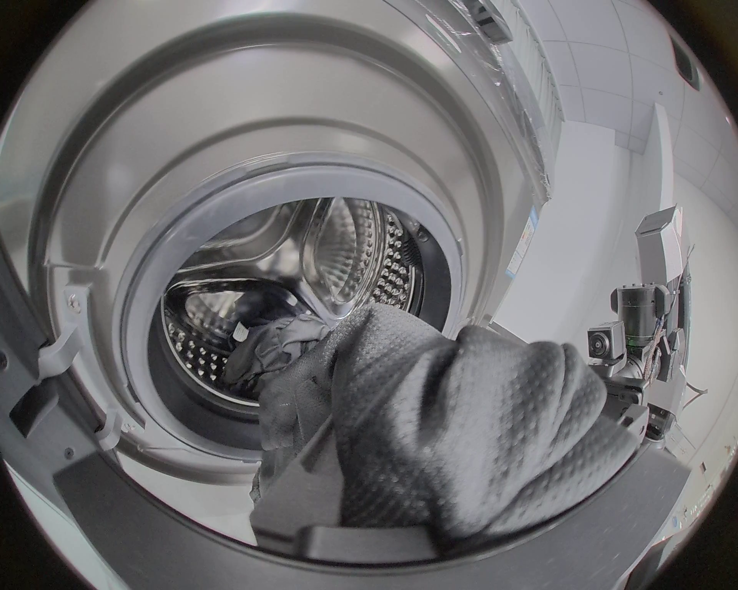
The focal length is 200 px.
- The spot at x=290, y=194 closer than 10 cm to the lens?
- yes
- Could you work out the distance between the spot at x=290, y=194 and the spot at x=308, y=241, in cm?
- 31.9 cm
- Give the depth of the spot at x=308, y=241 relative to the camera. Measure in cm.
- 38.3 cm
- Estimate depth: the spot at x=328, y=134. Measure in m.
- 0.080 m
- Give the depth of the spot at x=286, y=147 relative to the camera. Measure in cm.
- 7.4 cm
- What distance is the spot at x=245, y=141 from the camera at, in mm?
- 64 mm
